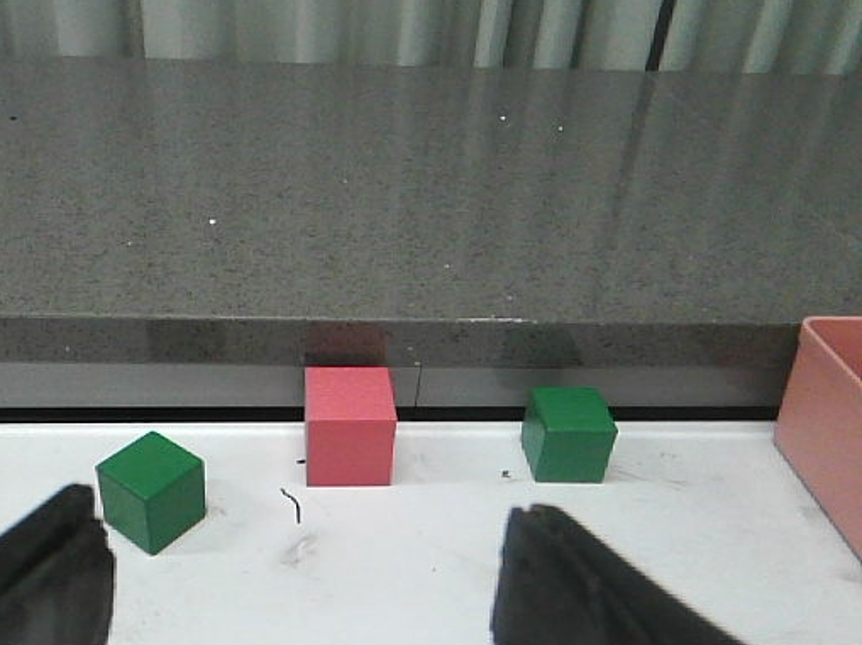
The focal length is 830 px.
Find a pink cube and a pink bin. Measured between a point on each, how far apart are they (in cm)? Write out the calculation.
Pink cube: pixel (348, 398), depth ≈ 55.8 cm
Pink bin: pixel (818, 429), depth ≈ 56.5 cm
Gap across the image ≈ 31.8 cm
Depth gap = 56.5 - 55.8 = 0.7 cm
Total distance = √(gap across the image² + depth gap²) = √(31.8² + 0.7²) = 31.8 cm
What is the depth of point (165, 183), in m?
0.756
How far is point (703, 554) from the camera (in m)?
0.536
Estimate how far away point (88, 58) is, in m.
1.059
